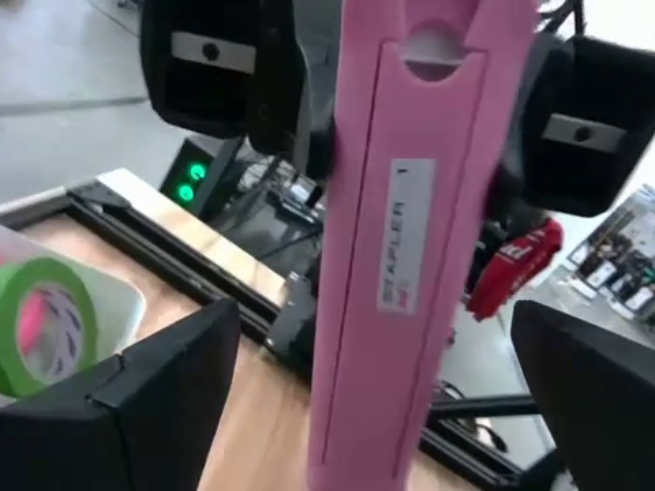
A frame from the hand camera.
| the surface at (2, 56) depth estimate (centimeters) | 272.9 |
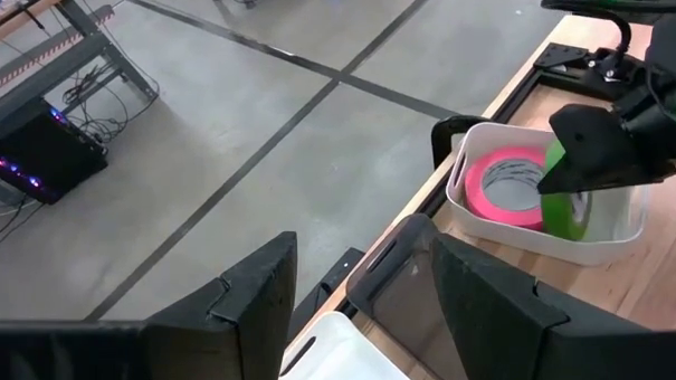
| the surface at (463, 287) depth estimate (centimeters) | 8.5 |
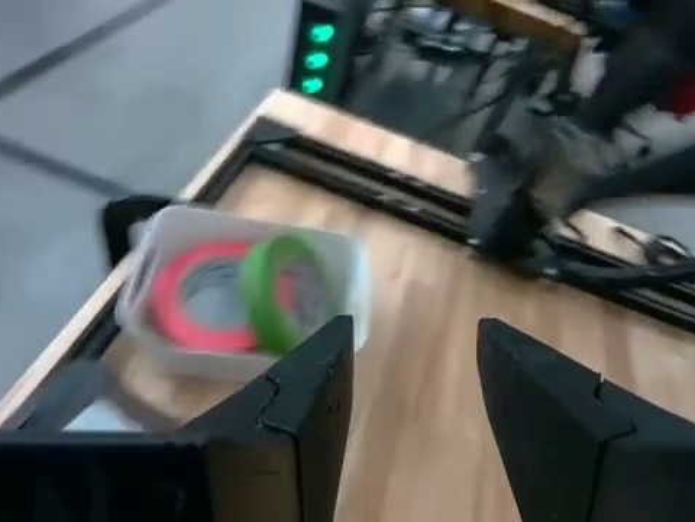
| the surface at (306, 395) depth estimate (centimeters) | 6.9 |
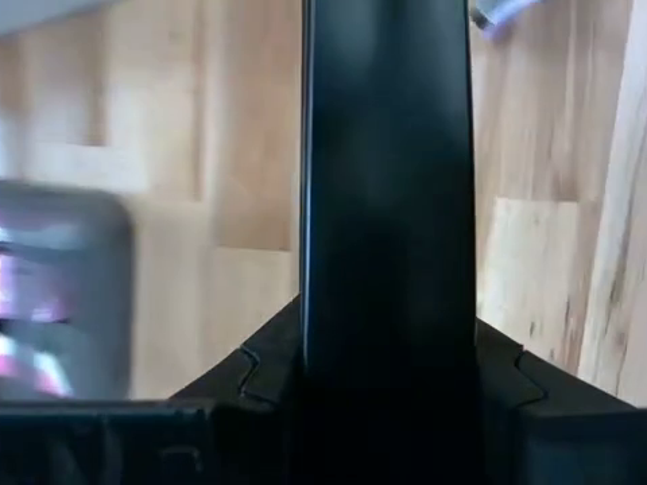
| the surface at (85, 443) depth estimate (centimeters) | 3.5 |
